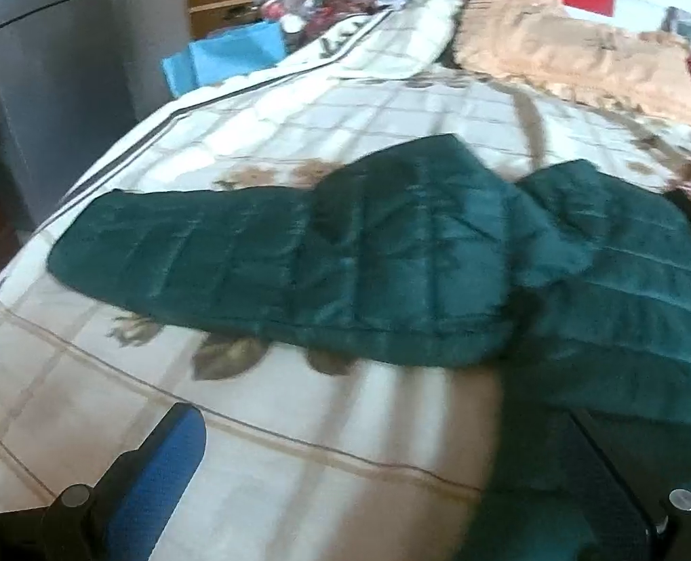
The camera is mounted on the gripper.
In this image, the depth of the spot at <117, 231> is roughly 32.6 centimeters.
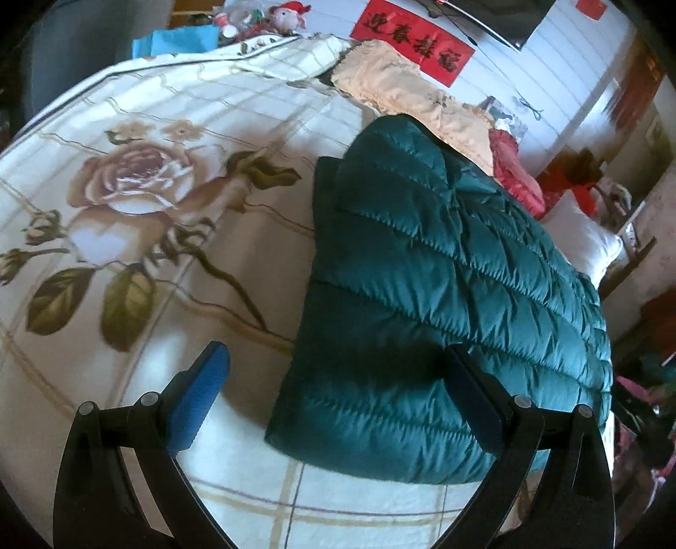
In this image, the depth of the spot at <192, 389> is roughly 7.4 centimeters.
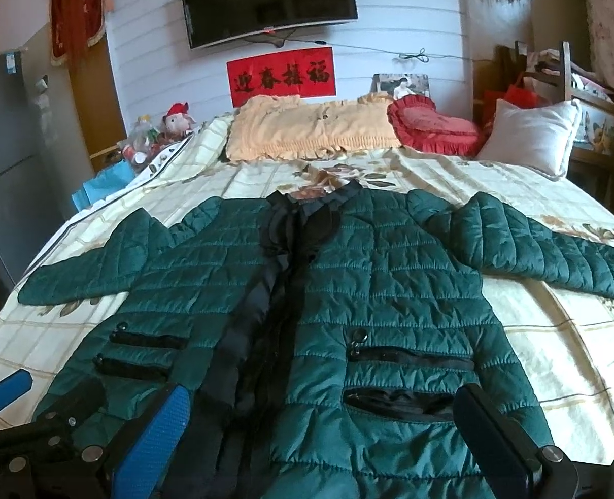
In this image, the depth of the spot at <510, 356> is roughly 21.4 centimeters.
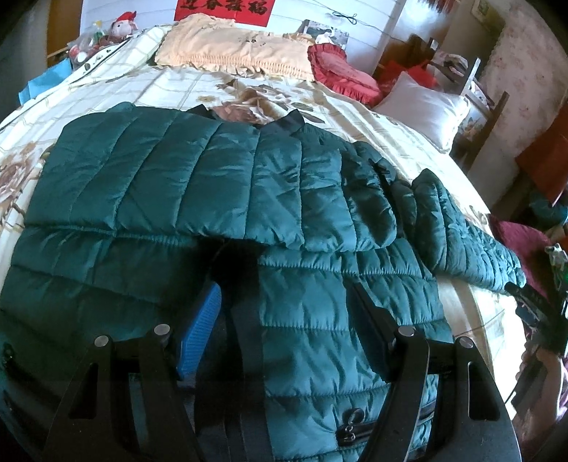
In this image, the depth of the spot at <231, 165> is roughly 18.0 centimeters.
